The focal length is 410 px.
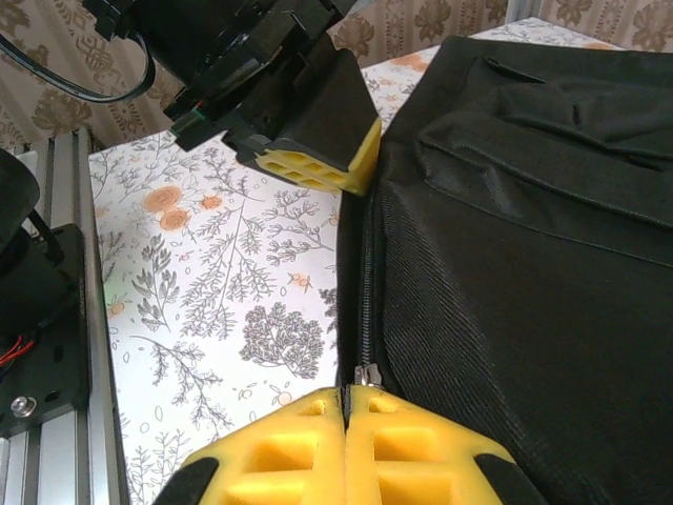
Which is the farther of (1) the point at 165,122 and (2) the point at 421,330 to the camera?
(1) the point at 165,122

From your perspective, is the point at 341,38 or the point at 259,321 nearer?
the point at 259,321

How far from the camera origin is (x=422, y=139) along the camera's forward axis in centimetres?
24.0

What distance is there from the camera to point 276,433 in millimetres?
71

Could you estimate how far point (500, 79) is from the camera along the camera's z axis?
0.302 metres

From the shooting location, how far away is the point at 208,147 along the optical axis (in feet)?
1.584

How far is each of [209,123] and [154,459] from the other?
203 millimetres

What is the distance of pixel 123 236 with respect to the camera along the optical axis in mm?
389

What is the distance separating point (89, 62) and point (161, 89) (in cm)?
8.6

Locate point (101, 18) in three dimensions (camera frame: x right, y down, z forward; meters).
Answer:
(-0.087, -0.085, 0.148)

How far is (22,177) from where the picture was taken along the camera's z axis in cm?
26.5

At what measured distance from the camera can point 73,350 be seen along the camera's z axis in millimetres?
293

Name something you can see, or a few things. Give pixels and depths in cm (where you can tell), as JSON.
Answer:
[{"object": "metal slider", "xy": [365, 374]}, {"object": "rail post", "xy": [94, 346], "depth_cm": 30.3}, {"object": "closed zip", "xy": [365, 284]}]

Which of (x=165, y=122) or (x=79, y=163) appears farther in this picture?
(x=165, y=122)

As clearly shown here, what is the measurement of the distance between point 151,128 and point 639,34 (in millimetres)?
704

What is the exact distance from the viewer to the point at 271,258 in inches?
13.84

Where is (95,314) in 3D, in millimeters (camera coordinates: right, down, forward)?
(-195, 49, 324)

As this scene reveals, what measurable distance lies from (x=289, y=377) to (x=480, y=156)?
0.600ft
